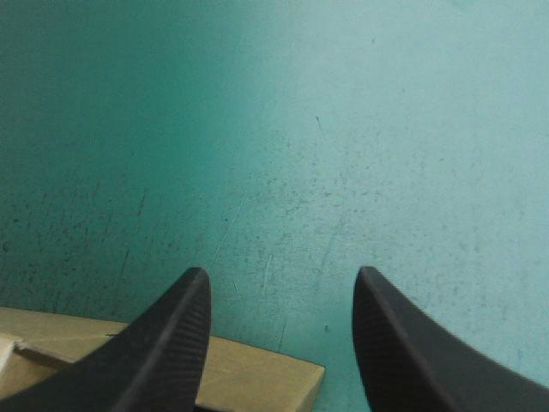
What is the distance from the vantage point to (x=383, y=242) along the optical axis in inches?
12.86

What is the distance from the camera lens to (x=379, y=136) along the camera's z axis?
1.157ft

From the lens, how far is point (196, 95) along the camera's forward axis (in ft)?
1.307

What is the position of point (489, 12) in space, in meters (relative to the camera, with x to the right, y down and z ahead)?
(0.187, -0.151, 0.371)

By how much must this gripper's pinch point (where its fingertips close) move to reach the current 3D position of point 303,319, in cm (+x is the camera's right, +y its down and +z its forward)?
(2.1, 6.9, 19.9)

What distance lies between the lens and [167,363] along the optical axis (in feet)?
0.267

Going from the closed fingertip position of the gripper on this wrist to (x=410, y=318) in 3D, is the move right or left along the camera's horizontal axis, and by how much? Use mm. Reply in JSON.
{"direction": "right", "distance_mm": 27}

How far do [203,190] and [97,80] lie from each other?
0.167m

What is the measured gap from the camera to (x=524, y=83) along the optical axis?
1.128ft

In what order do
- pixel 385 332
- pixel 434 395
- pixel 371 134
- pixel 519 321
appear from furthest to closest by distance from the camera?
pixel 371 134 → pixel 519 321 → pixel 385 332 → pixel 434 395

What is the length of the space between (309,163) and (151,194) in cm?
14.2

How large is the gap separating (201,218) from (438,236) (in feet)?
0.625

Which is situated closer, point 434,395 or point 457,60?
point 434,395

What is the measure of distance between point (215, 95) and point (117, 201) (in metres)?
0.131

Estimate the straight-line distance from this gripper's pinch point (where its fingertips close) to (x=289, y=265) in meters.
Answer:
0.215

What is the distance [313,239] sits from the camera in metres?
0.337

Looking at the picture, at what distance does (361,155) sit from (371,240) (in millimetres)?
71

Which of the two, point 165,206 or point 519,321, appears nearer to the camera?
point 519,321

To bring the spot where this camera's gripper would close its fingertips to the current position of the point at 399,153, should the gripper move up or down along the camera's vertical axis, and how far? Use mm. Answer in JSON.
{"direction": "up", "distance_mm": 59}

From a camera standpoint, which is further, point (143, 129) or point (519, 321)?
point (143, 129)

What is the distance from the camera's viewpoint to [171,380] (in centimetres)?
8.5

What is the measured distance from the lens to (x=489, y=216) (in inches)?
12.52

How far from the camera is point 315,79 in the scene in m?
0.380

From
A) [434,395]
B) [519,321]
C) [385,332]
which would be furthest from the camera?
[519,321]

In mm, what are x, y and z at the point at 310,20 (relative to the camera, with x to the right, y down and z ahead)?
(35, -156, 400)

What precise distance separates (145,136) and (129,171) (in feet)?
0.115

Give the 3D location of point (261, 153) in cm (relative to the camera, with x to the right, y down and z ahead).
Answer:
(-1.1, -2.9, 36.8)
